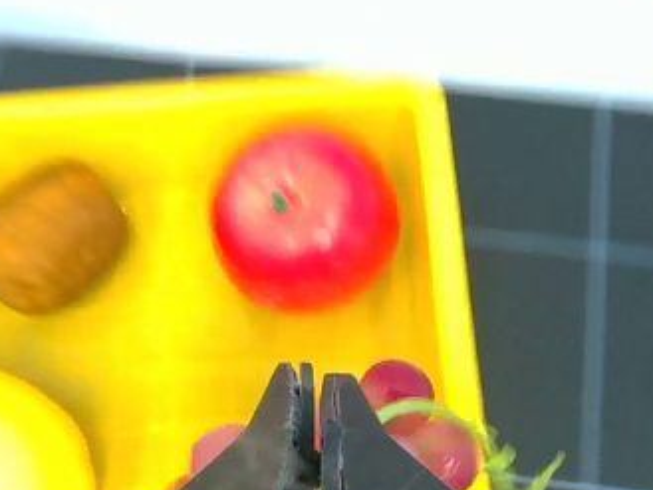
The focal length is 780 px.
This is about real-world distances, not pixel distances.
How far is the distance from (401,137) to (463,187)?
0.054 metres

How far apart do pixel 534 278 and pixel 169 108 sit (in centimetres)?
17.9

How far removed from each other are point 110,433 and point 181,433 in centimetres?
3.1

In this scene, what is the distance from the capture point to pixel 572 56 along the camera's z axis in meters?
0.390

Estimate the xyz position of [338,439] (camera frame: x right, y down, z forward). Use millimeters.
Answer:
(2, 26, 104)

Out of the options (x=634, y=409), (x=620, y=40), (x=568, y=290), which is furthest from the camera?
(x=620, y=40)

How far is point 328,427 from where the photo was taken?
0.110 m

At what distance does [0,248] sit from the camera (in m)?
0.324

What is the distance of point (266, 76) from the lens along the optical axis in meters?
0.407

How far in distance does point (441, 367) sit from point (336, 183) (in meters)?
0.081

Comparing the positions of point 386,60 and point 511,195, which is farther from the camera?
point 386,60

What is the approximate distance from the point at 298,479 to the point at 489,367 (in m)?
0.263

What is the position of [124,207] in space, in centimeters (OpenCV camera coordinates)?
(-9.6, -1.7, 37.1)

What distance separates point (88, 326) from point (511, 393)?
0.627 feet

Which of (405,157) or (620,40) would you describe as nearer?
(405,157)

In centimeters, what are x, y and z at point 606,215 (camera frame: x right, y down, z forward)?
(13.3, -1.4, 36.8)

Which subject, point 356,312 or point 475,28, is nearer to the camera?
point 356,312

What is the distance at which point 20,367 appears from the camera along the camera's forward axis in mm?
346

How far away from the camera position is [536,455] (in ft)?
1.068

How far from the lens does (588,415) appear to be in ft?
1.087

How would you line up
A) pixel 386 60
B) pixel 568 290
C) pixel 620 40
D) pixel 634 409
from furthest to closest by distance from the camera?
pixel 386 60 > pixel 620 40 > pixel 568 290 > pixel 634 409

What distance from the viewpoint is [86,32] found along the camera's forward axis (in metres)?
0.427

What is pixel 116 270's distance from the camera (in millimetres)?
362
